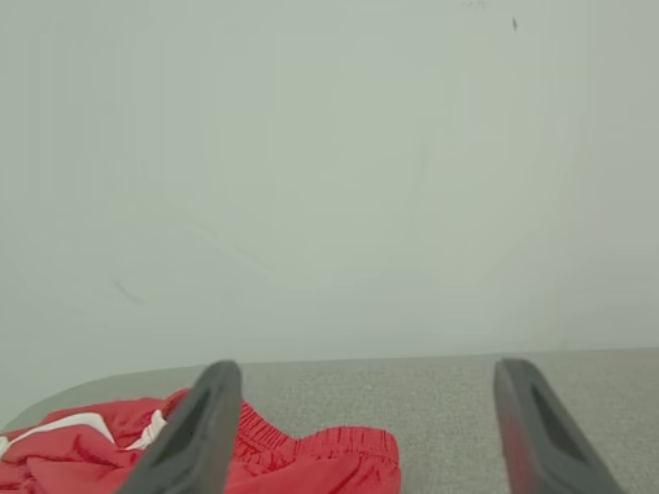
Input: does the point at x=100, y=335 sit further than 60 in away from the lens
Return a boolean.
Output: False
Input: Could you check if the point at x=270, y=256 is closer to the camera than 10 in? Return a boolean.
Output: False
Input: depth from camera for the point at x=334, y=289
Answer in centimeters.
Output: Roughly 67.1 cm
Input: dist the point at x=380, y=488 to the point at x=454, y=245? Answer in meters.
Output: Roughly 0.383 m
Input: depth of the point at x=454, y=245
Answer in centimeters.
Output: Roughly 64.8 cm
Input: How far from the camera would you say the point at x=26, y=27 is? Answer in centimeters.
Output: Roughly 64.1 cm
